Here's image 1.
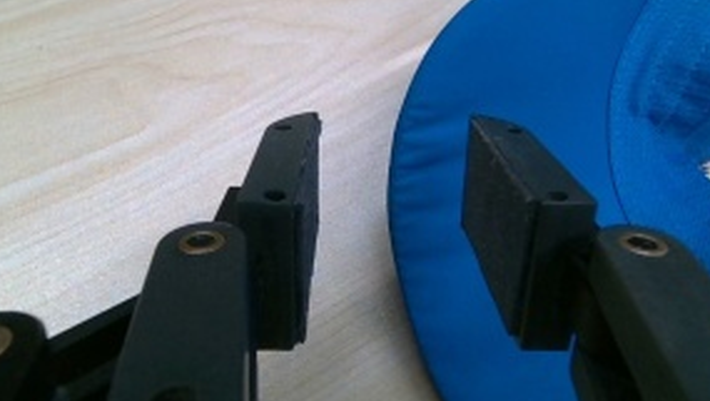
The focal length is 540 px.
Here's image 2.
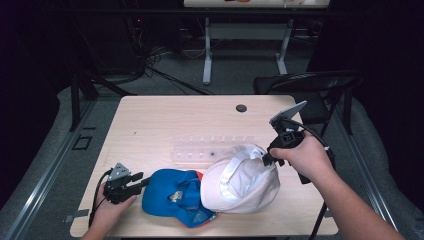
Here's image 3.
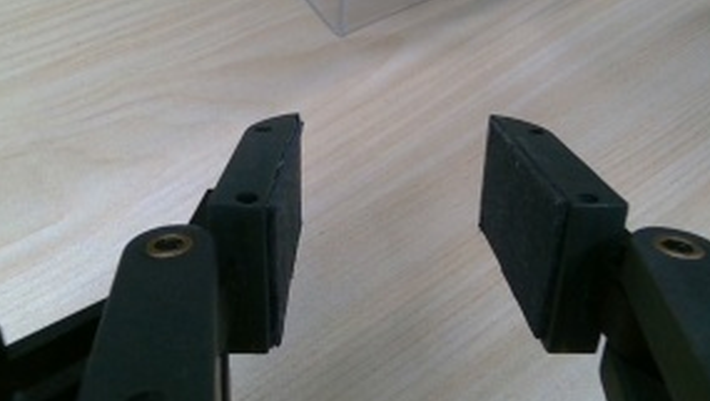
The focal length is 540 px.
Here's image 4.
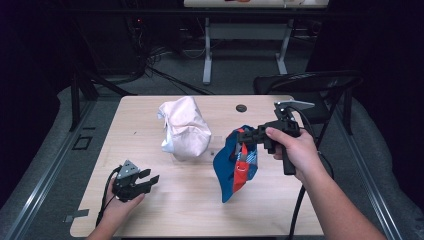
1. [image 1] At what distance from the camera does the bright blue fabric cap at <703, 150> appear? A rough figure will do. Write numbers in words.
Sixteen centimetres
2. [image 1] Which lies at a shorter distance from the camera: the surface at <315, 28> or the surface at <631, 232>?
The surface at <631, 232>
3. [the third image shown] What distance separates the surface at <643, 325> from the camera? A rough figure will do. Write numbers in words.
Seven centimetres
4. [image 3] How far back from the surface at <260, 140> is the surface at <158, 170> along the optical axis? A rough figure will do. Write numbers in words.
Seven centimetres
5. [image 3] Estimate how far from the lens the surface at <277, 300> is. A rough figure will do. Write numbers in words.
Nine centimetres
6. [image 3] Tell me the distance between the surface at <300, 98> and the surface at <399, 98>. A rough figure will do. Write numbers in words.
Three centimetres
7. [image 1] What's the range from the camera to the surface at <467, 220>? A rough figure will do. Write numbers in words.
Eleven centimetres
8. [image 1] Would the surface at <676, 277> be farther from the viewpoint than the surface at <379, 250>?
No
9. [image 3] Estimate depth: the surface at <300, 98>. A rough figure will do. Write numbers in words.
Eighteen centimetres
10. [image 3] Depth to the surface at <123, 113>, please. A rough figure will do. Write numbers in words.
Eighteen centimetres
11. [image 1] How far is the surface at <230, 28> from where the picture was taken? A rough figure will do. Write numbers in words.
Seventeen centimetres
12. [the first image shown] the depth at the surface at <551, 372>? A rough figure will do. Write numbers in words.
Twelve centimetres
